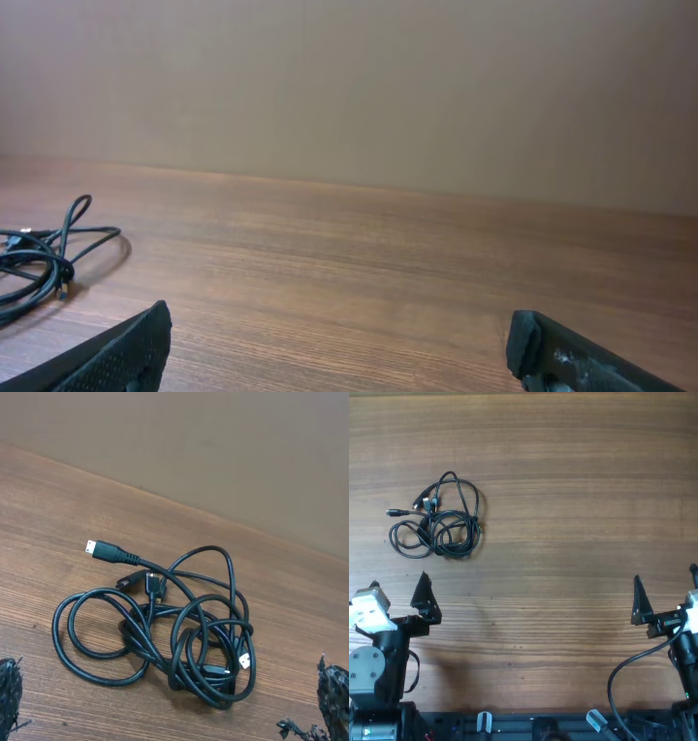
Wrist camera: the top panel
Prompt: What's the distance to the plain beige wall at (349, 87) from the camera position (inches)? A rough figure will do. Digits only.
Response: 23

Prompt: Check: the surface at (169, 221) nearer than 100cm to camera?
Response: yes

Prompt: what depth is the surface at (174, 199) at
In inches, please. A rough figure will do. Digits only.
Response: 23

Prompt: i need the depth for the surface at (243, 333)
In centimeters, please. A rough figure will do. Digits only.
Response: 33

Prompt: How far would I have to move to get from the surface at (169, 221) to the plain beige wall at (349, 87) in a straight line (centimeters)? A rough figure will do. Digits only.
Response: 34

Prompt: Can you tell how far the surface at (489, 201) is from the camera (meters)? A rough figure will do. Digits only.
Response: 0.59

